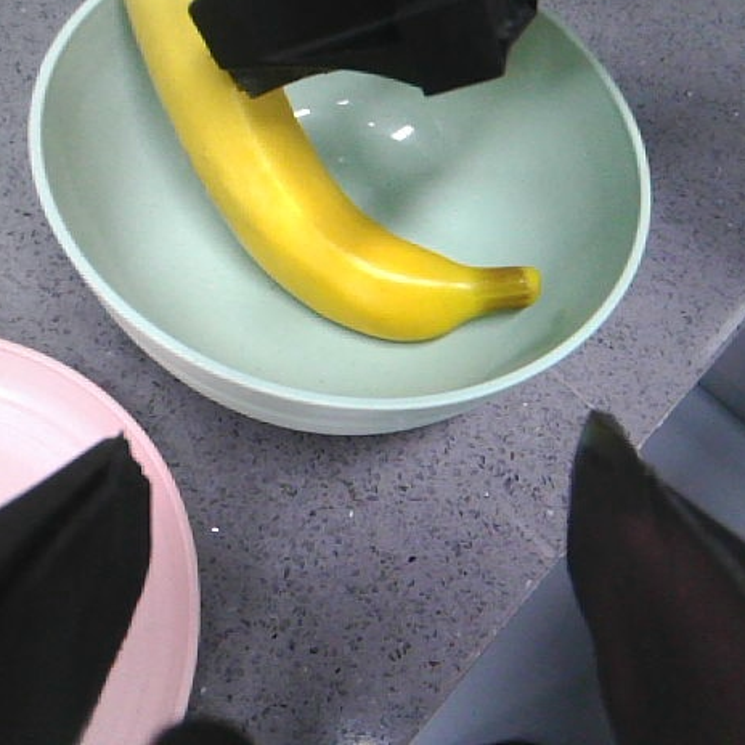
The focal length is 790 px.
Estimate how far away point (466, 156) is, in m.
0.333
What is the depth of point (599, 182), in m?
0.276
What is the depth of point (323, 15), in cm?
21.0
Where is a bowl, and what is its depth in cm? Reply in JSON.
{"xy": [521, 167], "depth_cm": 31.4}
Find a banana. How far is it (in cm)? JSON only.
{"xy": [382, 286], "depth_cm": 28.9}
